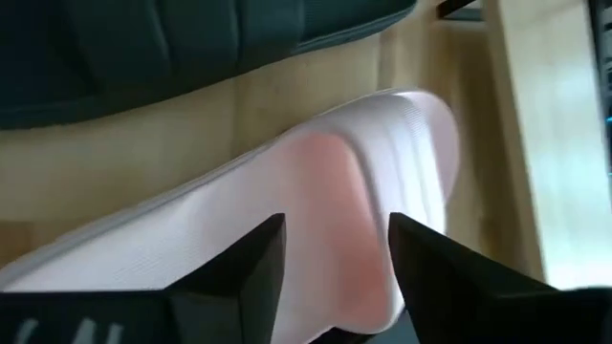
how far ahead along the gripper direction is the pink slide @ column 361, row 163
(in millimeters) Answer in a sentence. Moving straight along its axis, the tool tip reaches the level of the pink slide @ column 361, row 163 after 16 millimeters.
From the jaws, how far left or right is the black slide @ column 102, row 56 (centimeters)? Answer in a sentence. To be in line with the black slide @ column 102, row 56, the fingertips should slide 7.0 centimeters left.
